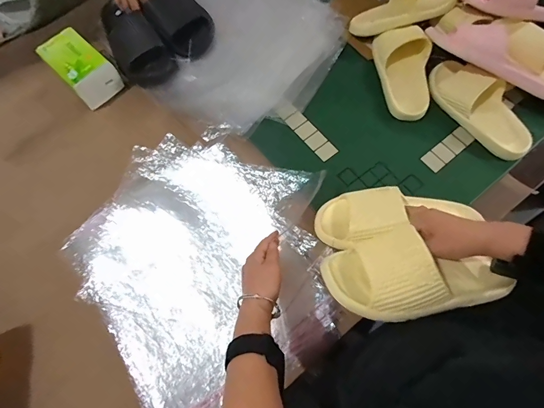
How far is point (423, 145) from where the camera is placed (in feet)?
2.14

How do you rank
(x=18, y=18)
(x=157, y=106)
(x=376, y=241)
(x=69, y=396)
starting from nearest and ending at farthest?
(x=376, y=241) → (x=69, y=396) → (x=157, y=106) → (x=18, y=18)

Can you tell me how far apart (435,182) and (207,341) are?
1.638 feet

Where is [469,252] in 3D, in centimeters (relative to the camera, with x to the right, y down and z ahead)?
(23.7, 5.8, 39.6)

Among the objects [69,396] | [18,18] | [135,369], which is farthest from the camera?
[18,18]

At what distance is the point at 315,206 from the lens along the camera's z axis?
0.62m

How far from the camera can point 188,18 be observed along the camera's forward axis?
699mm

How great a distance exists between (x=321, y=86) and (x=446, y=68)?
0.898ft

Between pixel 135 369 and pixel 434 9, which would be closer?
pixel 135 369

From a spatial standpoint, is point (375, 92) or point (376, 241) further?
point (375, 92)

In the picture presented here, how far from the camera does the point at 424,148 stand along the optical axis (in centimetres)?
64.9

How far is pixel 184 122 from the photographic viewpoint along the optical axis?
67.1cm

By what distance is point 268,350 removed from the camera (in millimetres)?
365

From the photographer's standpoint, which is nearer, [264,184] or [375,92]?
[264,184]

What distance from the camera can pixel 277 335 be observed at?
52.9 centimetres

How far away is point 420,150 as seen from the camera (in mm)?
646

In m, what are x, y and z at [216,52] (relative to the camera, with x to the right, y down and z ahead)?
(-0.117, -0.317, 0.689)

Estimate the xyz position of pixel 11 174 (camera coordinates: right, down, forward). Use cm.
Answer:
(-53.3, -6.1, 67.3)

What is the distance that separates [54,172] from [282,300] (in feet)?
1.88

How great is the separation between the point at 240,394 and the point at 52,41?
2.443 feet

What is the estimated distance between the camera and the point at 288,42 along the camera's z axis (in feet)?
2.28

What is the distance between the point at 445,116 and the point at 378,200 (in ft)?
1.07

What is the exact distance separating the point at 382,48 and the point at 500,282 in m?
0.53
